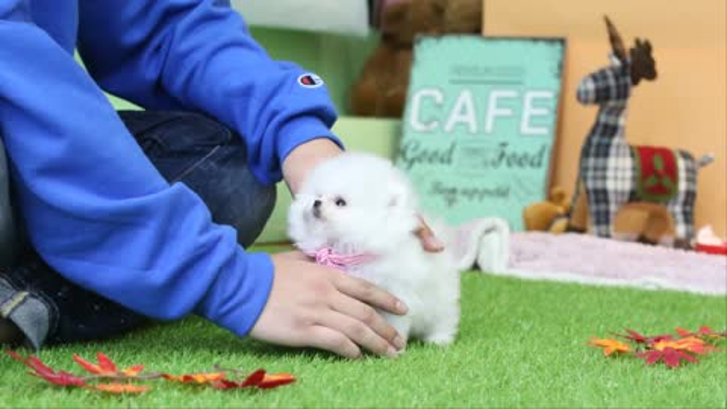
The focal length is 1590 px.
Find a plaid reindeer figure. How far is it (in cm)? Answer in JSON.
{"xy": [623, 158], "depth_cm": 292.3}
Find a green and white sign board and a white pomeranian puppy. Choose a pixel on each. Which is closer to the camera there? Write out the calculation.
Green and white sign board: pixel (480, 124), depth ≈ 319.8 cm
White pomeranian puppy: pixel (377, 240), depth ≈ 174.3 cm
Comparison: 174.3 < 319.8
Answer: white pomeranian puppy
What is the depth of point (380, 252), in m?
1.745
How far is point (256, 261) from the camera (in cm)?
171.5
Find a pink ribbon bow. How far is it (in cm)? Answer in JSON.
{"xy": [338, 258], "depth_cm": 175.7}
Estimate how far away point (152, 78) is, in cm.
204.6
